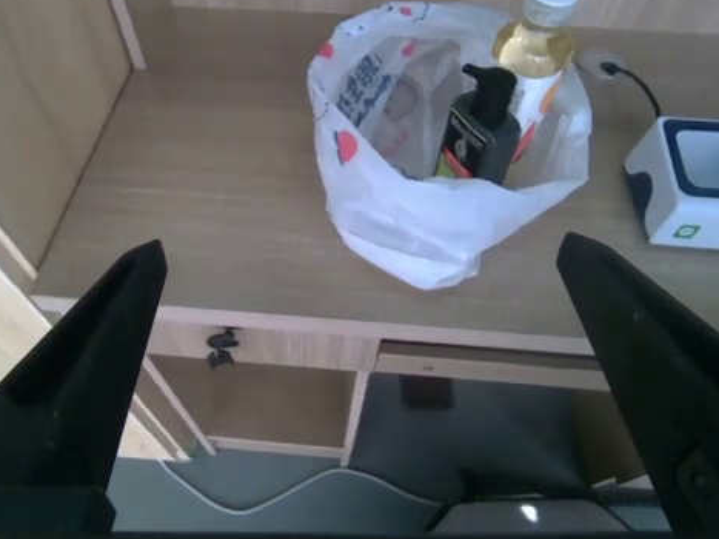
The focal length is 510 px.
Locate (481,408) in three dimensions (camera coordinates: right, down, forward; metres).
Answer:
(0.267, 0.309, 1.140)

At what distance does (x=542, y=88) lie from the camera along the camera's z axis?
1.474 ft

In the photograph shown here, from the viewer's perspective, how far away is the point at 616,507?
3.496 feet

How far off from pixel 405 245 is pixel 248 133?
238 millimetres

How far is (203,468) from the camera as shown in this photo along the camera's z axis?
1012mm

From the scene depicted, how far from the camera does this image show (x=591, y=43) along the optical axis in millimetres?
698

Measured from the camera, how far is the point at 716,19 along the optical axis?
2.321 ft

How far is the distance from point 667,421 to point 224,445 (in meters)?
1.03

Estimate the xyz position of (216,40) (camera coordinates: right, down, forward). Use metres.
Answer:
(-0.185, -0.296, 0.642)

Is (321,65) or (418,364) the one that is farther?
(418,364)

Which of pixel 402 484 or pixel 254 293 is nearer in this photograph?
pixel 254 293

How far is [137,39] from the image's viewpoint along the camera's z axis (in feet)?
1.86

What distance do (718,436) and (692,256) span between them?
1.624ft

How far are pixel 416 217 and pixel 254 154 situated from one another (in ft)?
0.70

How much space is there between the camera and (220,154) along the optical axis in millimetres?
527

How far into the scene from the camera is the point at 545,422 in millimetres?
1136

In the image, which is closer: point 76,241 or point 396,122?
point 76,241
